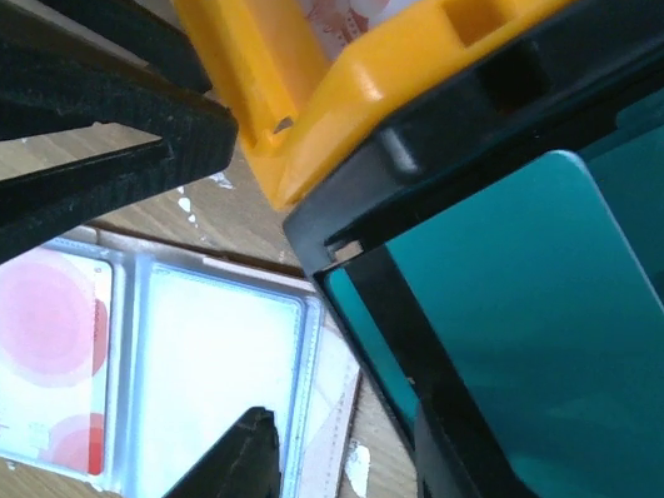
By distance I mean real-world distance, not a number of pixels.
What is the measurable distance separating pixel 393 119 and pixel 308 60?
0.181 feet

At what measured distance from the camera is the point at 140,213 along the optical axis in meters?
0.172

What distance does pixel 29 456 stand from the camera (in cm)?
19.1

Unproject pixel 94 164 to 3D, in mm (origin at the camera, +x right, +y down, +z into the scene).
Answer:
(-52, -18, 108)

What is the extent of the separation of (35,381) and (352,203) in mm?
166

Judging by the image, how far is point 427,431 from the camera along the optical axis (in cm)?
8.2

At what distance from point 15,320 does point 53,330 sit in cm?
1.6

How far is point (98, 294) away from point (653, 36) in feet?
0.564

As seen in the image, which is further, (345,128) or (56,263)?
(56,263)

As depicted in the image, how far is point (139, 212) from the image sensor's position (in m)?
0.172

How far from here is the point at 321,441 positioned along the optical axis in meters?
0.164

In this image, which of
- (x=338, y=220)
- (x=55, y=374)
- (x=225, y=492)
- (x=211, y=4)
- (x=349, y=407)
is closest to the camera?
(x=225, y=492)

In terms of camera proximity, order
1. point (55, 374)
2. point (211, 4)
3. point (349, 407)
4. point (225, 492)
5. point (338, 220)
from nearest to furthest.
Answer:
point (225, 492), point (338, 220), point (211, 4), point (349, 407), point (55, 374)

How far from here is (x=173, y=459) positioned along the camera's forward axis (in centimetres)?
18.2

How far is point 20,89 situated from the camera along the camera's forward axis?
0.264 feet

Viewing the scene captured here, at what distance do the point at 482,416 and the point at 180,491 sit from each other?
0.044 meters

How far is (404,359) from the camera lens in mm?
86

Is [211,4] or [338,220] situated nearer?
[338,220]

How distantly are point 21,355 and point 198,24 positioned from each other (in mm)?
142

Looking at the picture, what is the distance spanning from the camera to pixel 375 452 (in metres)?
0.158

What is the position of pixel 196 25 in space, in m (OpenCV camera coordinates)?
(-0.032, -0.052, 0.117)

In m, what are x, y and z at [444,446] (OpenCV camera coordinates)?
(0.017, 0.030, 0.074)

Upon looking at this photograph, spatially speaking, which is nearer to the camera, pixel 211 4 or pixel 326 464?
pixel 211 4
